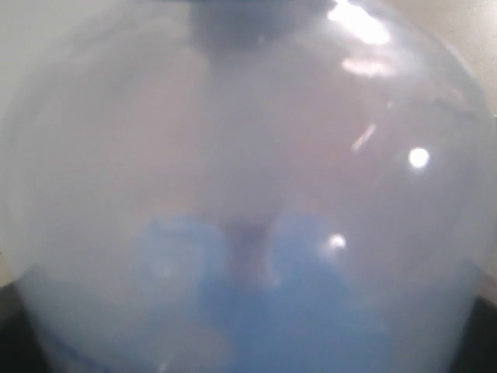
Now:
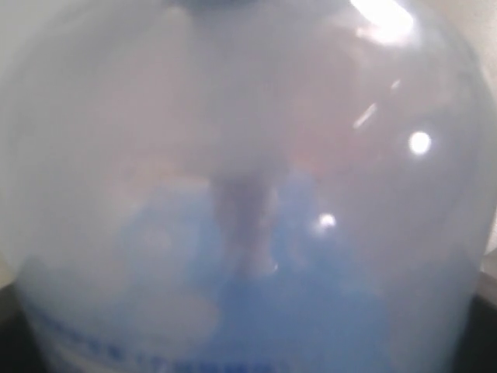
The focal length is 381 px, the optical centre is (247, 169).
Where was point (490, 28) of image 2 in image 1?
[469, 12]
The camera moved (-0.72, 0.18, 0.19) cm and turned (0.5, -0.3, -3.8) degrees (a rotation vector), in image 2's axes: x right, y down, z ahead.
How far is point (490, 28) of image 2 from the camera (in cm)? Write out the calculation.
In image 1: (469, 12)
Lens distortion: small
Corrected for the turn = (469, 12) rotated by (-0.5, 0.3, 3.8) degrees = (481, 30)
Parallax in x = 481 - 490 = -9 px, too small to triangulate
Estimated depth: about 33.4 cm
